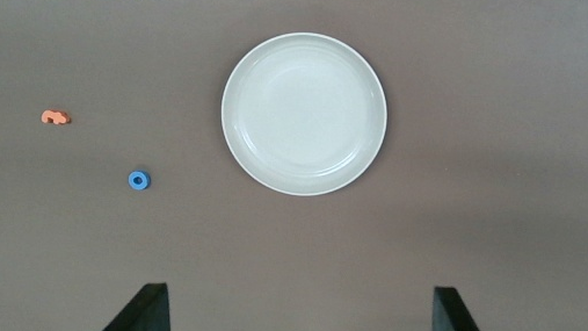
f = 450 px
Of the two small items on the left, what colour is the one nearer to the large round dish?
Blue
teleop here, will the beige plate at (305, 115) fit between the pads at 0.4 m open?
Yes.
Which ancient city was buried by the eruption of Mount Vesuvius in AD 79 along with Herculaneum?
Pompeii
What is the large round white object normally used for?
Serving food
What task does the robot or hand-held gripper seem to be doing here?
It seems to be getting ready to pick up or move small items on a tabletop.
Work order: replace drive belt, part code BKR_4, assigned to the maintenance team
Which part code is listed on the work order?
BKR_4
